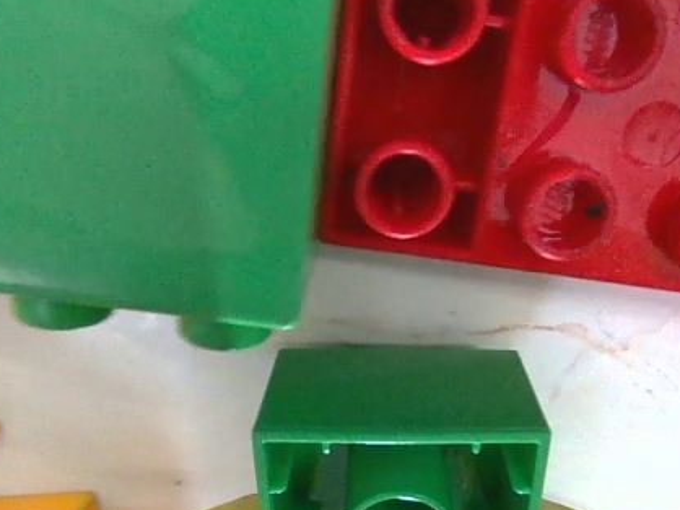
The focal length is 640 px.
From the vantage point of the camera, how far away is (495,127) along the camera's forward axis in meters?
0.06

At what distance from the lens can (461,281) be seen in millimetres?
87

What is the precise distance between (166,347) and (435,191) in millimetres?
50

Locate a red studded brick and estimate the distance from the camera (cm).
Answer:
(620,152), 6.1 cm

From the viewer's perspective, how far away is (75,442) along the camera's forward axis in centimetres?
9.9

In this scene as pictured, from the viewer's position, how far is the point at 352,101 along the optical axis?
6.2 centimetres

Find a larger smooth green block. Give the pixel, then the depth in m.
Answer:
[116, 103], 0.051 m

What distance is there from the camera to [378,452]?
7.8 centimetres

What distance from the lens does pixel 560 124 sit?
61 millimetres

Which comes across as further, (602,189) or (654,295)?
(654,295)

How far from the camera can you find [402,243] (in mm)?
65

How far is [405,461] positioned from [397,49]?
0.05 meters

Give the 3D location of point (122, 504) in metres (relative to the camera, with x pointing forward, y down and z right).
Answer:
(0.102, 0.040, -0.035)

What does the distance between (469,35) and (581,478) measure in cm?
7.2

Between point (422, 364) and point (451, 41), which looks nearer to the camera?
point (451, 41)

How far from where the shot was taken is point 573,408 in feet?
0.30

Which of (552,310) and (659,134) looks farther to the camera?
(552,310)

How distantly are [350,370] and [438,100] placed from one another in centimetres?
3.4

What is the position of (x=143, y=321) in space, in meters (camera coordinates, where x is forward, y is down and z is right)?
(0.092, 0.009, -0.027)
